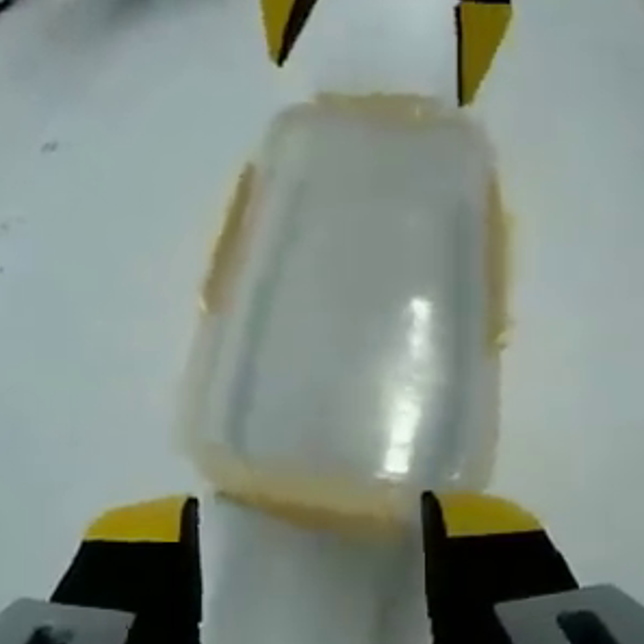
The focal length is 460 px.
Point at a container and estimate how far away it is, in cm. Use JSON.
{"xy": [341, 380], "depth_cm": 22.6}
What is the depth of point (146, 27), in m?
0.417
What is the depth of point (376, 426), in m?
0.213
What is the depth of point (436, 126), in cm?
29.3
